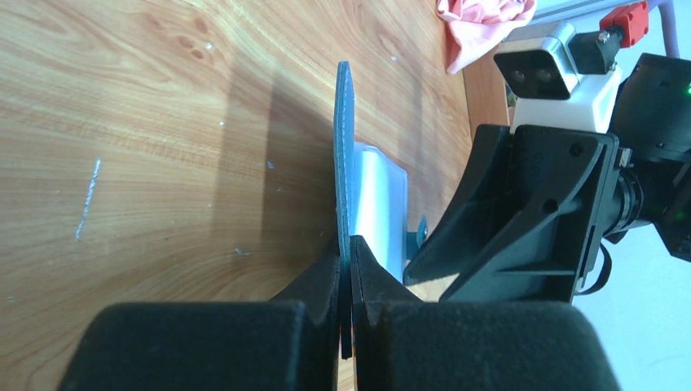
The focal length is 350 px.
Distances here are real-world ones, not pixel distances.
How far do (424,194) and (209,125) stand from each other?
220 mm

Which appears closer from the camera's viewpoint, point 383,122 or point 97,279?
point 97,279

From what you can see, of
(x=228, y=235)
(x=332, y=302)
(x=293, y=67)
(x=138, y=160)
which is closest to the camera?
(x=332, y=302)

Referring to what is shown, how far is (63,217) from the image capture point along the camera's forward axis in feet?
0.292

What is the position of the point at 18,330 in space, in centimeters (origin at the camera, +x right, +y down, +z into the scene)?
(-7.7, 3.0, 8.1)

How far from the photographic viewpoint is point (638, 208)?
0.766ft

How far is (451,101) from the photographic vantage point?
411mm

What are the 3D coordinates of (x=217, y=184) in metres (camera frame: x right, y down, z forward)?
(-0.050, -0.005, 0.129)

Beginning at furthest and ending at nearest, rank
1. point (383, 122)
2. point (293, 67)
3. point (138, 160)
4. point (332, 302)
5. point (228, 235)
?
point (383, 122) > point (293, 67) > point (228, 235) > point (138, 160) > point (332, 302)

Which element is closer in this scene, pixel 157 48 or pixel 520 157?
pixel 157 48

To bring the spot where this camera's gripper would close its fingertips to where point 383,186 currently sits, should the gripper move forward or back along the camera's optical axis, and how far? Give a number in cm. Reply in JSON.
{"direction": "forward", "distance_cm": 5.7}

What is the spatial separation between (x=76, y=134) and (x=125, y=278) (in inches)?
1.64

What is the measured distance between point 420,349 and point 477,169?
0.215 metres

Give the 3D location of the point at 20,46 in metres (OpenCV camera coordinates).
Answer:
(-0.080, -0.037, 0.084)

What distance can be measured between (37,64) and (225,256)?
0.077m

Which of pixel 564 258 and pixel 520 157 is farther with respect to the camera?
pixel 520 157

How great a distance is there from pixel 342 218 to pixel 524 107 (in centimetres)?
17.7

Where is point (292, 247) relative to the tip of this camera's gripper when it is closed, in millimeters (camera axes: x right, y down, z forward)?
(-26, 4, 13)

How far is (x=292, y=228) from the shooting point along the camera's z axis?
16.3cm

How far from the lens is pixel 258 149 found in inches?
5.83

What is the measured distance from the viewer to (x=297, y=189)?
6.62 inches

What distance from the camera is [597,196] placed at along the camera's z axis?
7.38 inches

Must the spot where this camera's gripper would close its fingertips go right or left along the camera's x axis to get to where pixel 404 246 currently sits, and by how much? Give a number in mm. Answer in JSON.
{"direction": "right", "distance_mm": 35}

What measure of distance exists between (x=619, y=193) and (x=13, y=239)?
28.7 centimetres

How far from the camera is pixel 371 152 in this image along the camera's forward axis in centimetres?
19.4

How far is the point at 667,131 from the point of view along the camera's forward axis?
219 millimetres

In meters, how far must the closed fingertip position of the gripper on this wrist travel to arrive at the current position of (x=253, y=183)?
0.047
